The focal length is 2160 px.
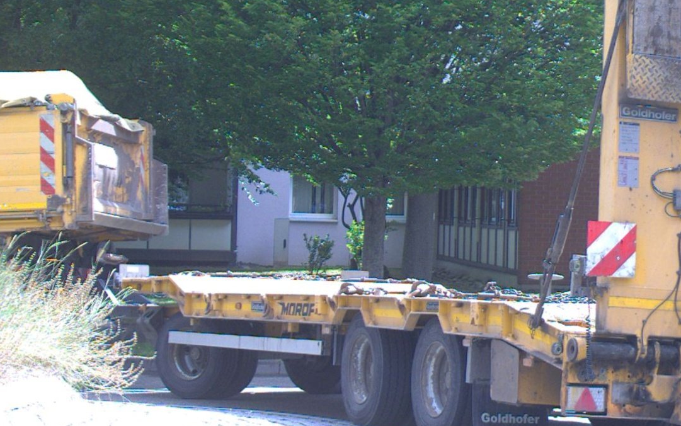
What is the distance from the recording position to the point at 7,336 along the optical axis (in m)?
10.1

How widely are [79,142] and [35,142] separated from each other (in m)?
0.41

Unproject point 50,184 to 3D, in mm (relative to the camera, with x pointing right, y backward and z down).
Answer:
(-2720, -20319, -262)

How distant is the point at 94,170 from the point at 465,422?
787 cm

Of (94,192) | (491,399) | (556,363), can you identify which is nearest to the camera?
(556,363)

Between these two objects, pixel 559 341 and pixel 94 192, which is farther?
pixel 94 192

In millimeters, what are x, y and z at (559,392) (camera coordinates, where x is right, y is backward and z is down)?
(1189, -11733, 971)

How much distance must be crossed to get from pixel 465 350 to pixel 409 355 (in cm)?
104

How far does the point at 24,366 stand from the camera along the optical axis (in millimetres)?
10319

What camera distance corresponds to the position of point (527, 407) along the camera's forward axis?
11.8m

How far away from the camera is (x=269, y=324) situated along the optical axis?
54.4 ft

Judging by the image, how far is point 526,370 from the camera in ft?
38.9

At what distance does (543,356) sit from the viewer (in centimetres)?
1174

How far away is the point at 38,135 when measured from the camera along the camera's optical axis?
66.8 feet

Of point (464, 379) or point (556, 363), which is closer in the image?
point (556, 363)

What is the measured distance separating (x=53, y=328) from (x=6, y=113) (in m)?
9.20

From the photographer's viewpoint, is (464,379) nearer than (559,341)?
No

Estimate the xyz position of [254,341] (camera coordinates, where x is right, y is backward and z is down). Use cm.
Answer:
(-68, -1694, 99)

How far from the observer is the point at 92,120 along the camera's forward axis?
65.9 feet

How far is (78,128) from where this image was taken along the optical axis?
20344mm

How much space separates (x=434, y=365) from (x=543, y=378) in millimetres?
2272

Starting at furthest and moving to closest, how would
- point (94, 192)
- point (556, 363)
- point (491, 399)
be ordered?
point (94, 192), point (491, 399), point (556, 363)

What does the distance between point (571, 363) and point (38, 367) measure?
111 inches
